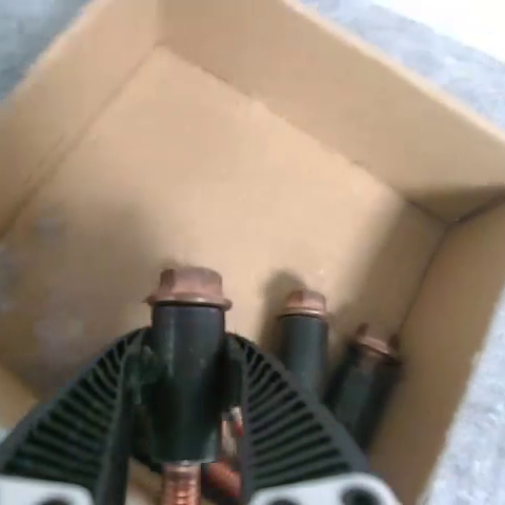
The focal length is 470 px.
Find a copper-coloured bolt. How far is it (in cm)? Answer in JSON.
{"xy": [304, 302], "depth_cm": 17.6}
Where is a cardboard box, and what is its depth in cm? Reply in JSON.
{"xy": [235, 137], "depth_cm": 20.4}
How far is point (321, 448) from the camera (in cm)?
8.5
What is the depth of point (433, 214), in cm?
20.3
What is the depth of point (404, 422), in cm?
15.2
